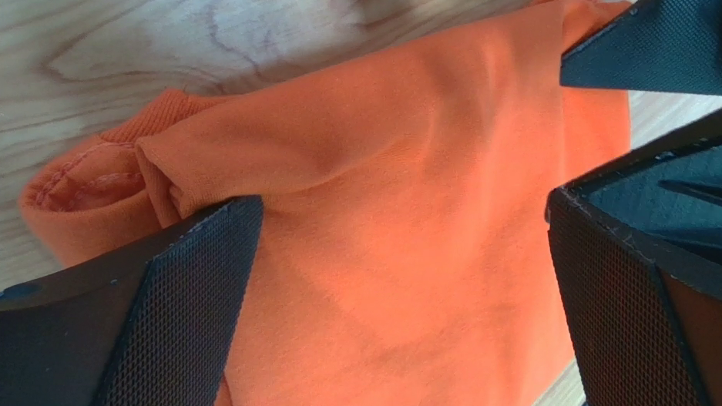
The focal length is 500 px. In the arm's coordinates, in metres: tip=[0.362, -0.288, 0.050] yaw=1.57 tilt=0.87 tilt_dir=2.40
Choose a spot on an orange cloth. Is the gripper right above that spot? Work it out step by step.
Orange cloth: pixel (403, 152)
Going straight down, the gripper lands at: (363, 180)
Gap right in the image: about 0.014 m
Gap up in the image: about 0.008 m
Image right, in the arm's axes = (cos(yaw), sin(yaw)) = (cos(1.57), sin(1.57)) = (0.001, 1.000)
Image up, in the arm's axes = (-sin(yaw), cos(yaw)) = (-1.000, 0.001)
Move = gap right * image right + gap up * image up = 0.014 * (0.001, 1.000) + 0.008 * (-1.000, 0.001) = (-0.008, 0.014) m
New position = tip + move = (0.362, -0.288) + (-0.008, 0.014) = (0.354, -0.274) m
Distance to move = sqrt((-0.008)^2 + 0.014^2) = 0.016 m
Lined up (within 0.02 m)? 0.016 < 0.02, so yes
